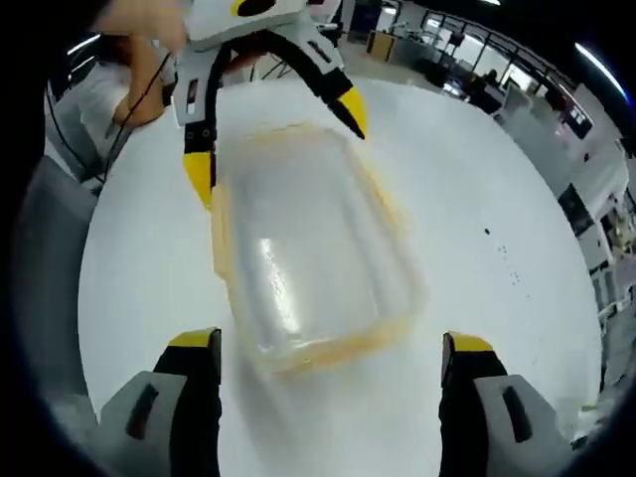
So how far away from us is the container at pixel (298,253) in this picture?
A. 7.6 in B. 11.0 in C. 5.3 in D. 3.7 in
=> A
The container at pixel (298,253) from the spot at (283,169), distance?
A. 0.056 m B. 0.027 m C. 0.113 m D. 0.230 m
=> C
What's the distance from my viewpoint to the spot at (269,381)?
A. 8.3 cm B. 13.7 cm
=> B
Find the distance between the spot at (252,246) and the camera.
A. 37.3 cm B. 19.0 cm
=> B
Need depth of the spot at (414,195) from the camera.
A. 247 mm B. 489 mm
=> A
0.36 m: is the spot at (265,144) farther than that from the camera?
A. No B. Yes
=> A
